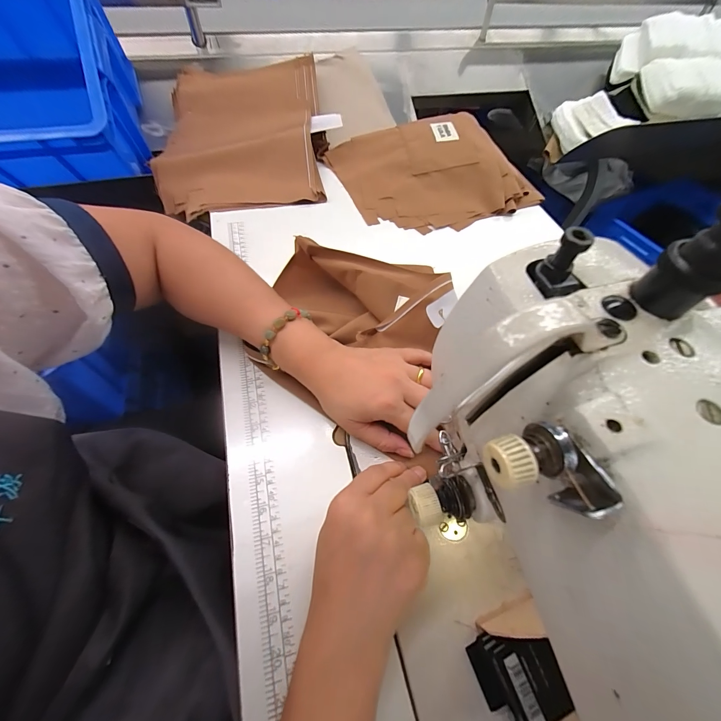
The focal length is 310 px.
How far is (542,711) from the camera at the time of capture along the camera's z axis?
18.8cm

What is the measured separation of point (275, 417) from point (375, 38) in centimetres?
97.5

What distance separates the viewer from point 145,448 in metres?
0.382

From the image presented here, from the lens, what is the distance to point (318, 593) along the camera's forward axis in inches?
7.86

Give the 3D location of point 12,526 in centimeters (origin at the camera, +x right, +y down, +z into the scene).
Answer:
(-24.5, 11.7, 21.9)

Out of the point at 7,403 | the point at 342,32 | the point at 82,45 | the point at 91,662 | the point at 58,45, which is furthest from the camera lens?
the point at 342,32

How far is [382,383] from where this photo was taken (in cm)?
27.8

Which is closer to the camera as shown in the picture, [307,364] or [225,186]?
[307,364]

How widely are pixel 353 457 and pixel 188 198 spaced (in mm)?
490

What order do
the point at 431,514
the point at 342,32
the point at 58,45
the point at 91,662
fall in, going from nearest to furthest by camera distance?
the point at 431,514, the point at 91,662, the point at 58,45, the point at 342,32

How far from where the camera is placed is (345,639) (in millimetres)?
186

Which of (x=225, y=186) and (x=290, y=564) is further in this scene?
(x=225, y=186)

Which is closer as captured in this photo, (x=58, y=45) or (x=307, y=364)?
(x=307, y=364)

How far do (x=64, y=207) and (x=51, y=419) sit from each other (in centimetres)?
17.6

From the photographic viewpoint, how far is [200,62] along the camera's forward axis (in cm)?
68.8

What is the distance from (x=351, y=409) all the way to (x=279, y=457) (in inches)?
3.34

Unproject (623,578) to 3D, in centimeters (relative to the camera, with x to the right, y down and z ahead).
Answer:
(7.3, 6.1, 8.6)

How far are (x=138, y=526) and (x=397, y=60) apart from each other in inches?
42.27

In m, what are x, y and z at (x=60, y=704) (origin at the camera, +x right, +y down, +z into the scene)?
(-0.259, 0.297, 0.268)

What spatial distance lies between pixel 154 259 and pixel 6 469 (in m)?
0.199

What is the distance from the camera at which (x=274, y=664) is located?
220mm

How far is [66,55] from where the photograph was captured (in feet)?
1.876

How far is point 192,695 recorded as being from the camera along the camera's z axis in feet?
1.043
